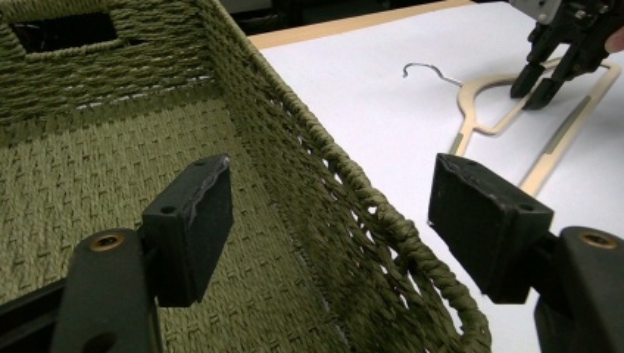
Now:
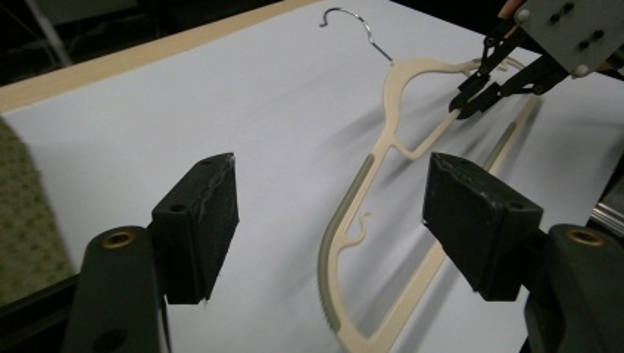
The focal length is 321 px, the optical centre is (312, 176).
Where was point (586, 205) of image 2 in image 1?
out of view
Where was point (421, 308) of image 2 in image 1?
hidden
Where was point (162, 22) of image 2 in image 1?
[291, 21]
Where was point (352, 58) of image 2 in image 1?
[493, 57]
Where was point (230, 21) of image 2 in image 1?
[373, 16]
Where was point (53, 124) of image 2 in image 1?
hidden
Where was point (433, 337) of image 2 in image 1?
hidden
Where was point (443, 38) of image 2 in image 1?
hidden
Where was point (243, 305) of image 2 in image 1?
hidden
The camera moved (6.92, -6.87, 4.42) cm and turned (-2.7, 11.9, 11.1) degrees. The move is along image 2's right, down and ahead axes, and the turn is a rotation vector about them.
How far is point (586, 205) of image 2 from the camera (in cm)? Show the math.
Same point in image 1: out of view, so can't triangulate
Depth ~ 29.9 cm
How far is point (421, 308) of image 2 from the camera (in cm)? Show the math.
Same point in image 1: hidden, so can't triangulate
Depth ~ 22.5 cm
